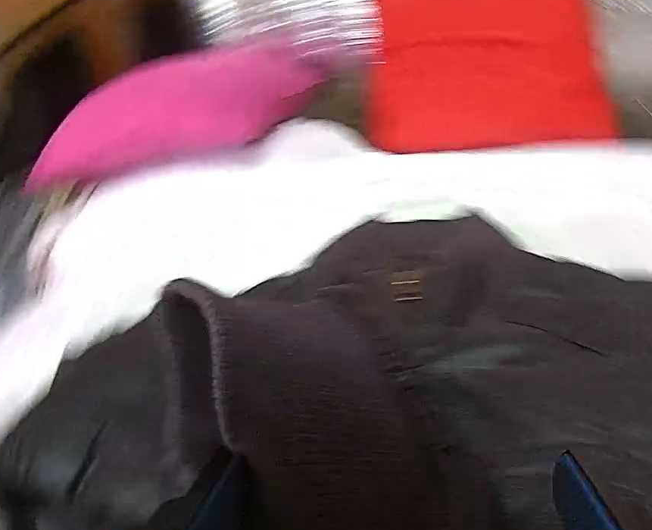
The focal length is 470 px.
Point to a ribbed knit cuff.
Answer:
(315,418)

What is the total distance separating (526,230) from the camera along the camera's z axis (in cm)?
34.8

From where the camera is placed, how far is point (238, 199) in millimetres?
538

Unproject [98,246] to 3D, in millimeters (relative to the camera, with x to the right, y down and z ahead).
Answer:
(-322, -33, 604)

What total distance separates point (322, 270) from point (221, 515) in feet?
0.84

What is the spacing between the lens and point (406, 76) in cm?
70.6

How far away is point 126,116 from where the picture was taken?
21.52 inches

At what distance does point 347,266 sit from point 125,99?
1.398 ft

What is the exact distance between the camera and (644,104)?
71.6 cm

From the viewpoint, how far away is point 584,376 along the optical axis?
7.83 inches

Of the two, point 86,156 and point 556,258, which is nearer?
point 556,258

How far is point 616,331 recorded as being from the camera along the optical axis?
21.5 centimetres

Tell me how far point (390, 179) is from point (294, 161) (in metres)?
0.12

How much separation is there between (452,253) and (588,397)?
154 millimetres

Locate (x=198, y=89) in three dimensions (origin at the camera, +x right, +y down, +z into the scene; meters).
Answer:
(-0.161, -0.217, 0.533)

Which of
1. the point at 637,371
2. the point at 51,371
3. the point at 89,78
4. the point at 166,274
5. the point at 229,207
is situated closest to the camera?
the point at 637,371

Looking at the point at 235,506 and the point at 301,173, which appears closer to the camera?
the point at 235,506

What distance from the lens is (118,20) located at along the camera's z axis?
0.79m
